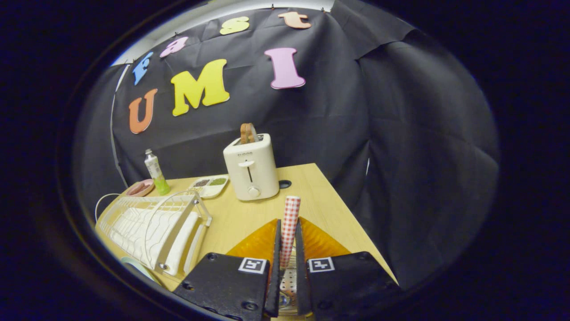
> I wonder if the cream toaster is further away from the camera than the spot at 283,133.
no
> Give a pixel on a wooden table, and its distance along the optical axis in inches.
321,196, 14.2 in
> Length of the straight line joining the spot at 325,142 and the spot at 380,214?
20.8 in
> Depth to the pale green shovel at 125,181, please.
no pale green shovel in this image
